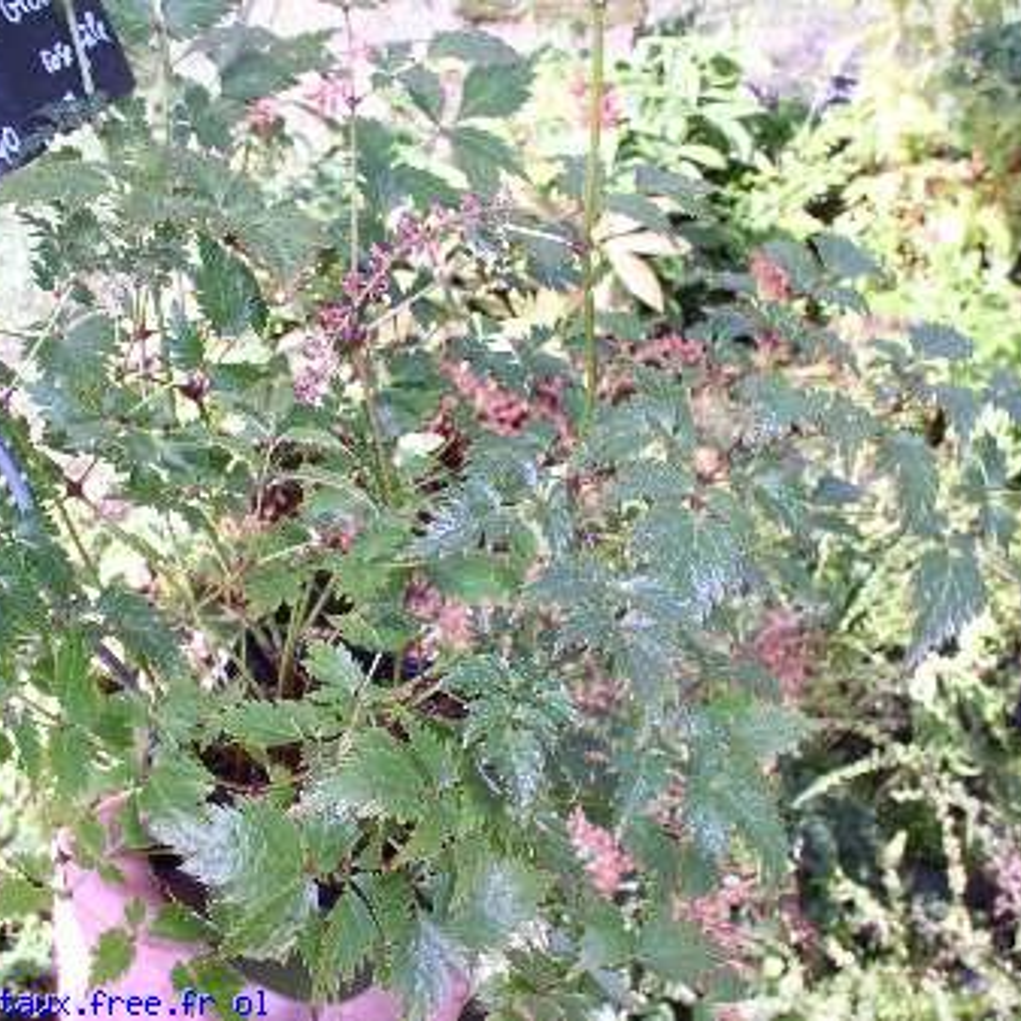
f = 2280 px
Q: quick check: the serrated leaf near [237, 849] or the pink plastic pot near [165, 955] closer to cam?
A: the serrated leaf
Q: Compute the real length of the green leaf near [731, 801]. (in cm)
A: 6.5 cm
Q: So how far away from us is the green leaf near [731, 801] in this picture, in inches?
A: 35.4 in
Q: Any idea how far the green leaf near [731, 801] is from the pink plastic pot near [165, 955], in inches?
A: 11.4 in
